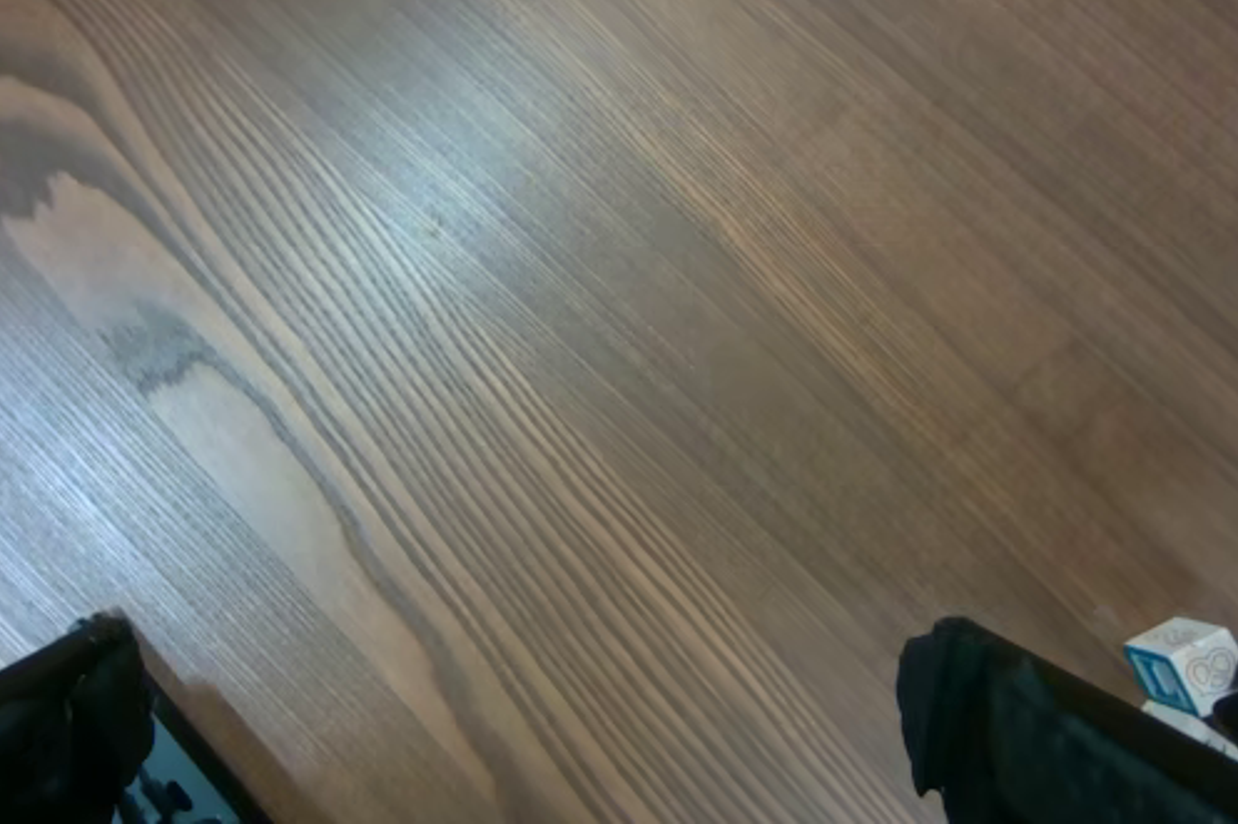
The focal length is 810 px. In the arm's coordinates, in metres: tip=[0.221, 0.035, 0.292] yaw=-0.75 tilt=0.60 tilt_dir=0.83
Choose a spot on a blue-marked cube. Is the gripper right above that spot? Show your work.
Blue-marked cube: at (1181, 660)
Where the gripper would land: (538, 534)
Offset right in the image ≈ 0.287 m
Offset up in the image ≈ -0.053 m
Image right, in the arm's axes = (cos(yaw), sin(yaw)) = (cos(-0.75), sin(-0.75)) = (0.732, -0.682)
Image up, in the arm's axes = (-sin(yaw), cos(yaw)) = (0.682, 0.732)
Move = offset right × image right + offset up × image up = 0.287 × (0.732, -0.682) + (-0.053) × (0.682, 0.732) = (0.174, -0.235) m
Target = tip + move = (0.221, 0.035) + (0.174, -0.235) = (0.395, -0.200) m
Length of the move = √(0.174² + (-0.235)²) = 0.292 m
Lined up (within 0.02 m)? 0.292 ≥ 0.02, so no
